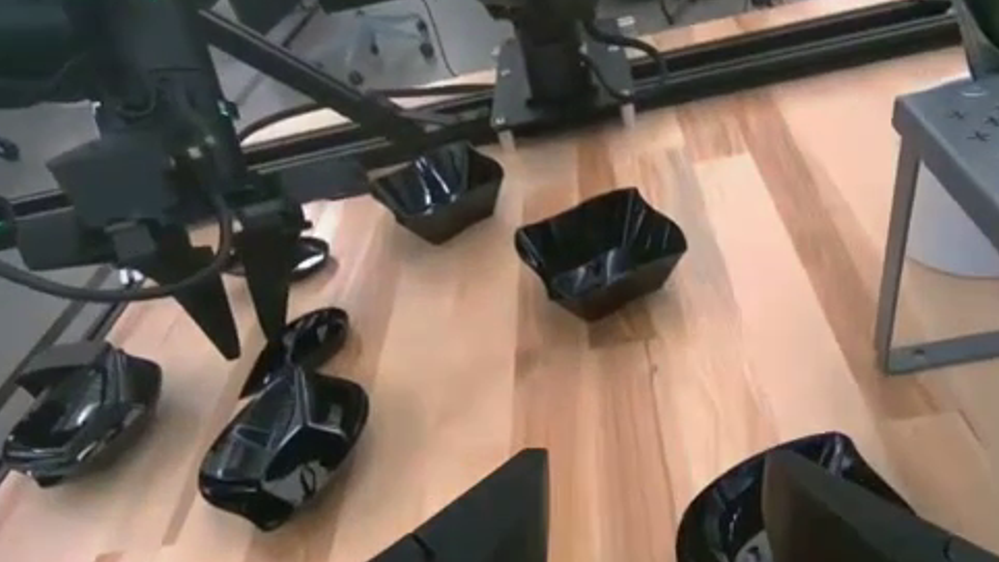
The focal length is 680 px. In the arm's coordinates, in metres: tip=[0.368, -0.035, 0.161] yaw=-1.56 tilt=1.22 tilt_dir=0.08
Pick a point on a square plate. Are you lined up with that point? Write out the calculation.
Square plate: at (597, 249)
Going straight down, the gripper lands: below the image
Offset right in the image: about -0.039 m
Offset up in the image: about 0.305 m
Image right, in the arm's axes = (cos(yaw), sin(yaw)) = (cos(-1.56), sin(-1.56)) = (0.011, -1.000)
Image up, in the arm's axes = (-sin(yaw), cos(yaw)) = (1.000, 0.011)
Move = offset right * image right + offset up * image up = -0.039 * (0.011, -1.000) + 0.305 * (1.000, 0.011) = (0.305, 0.042) m
Target = tip + move = (0.368, -0.035) + (0.305, 0.042) = (0.673, 0.007) m
Distance to move = sqrt(0.305^2 + 0.042^2) = 0.308 m
Lined up (within 0.02 m)? 0.308 >= 0.02, so no
